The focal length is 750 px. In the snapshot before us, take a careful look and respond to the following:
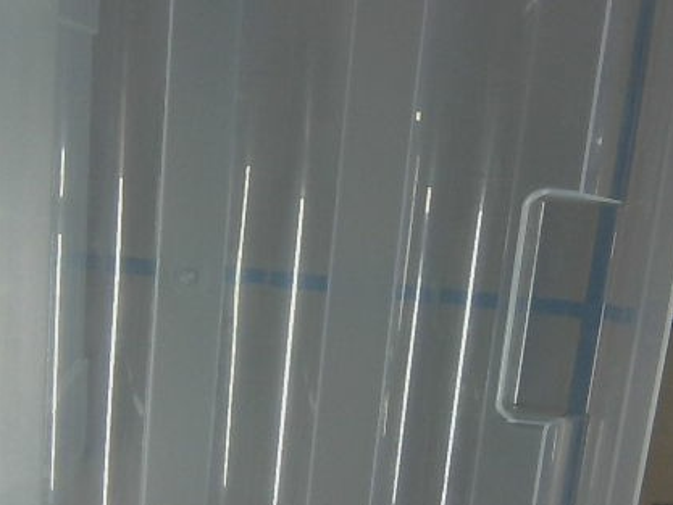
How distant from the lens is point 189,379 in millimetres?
463

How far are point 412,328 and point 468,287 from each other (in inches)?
1.67

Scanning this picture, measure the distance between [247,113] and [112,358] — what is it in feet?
0.557

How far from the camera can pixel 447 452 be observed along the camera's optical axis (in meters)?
0.473

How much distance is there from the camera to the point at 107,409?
46.5cm

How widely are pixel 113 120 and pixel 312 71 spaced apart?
11.7cm

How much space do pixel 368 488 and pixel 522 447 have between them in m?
0.101

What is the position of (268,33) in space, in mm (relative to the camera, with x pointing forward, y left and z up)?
(430, 38, 125)

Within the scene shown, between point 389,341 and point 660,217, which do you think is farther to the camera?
point 389,341

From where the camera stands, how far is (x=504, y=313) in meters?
0.458

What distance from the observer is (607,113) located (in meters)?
0.439

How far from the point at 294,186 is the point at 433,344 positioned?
0.423 ft

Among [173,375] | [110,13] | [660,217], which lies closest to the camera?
[660,217]

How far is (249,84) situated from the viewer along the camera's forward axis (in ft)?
1.425

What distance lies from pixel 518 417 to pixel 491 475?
4.2cm

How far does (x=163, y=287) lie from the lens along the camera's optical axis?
45.3 centimetres

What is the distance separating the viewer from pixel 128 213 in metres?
0.446

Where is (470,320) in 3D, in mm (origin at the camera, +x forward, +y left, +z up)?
(459, -82, -42)

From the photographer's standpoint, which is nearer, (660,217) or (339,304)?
(660,217)

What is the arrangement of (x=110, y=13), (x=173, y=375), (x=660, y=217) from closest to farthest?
1. (x=660, y=217)
2. (x=110, y=13)
3. (x=173, y=375)

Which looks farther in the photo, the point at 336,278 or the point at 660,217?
the point at 336,278

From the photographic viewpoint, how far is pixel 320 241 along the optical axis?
0.450 m

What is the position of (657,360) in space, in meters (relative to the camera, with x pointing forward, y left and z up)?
(0.256, -0.111, -0.038)
